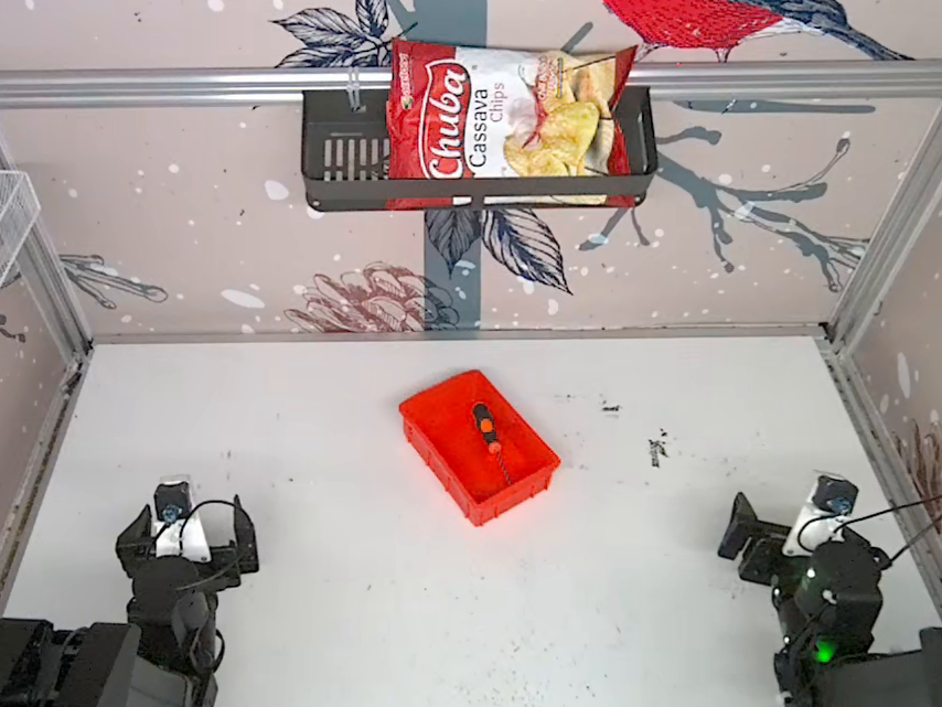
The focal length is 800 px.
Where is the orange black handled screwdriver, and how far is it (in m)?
(484, 419), 1.098 m
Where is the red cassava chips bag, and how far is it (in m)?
(457, 110), 0.891 m
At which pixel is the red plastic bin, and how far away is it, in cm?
(441, 427), 108.8 cm
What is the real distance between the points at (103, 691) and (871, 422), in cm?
111.4
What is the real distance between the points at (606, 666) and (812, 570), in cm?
27.4
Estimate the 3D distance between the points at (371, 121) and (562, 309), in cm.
45.9
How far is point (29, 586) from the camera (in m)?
0.99
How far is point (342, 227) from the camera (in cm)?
114.0
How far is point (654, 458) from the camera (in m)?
1.09
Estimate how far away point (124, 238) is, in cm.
113.8
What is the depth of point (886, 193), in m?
1.09
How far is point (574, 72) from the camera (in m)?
0.86
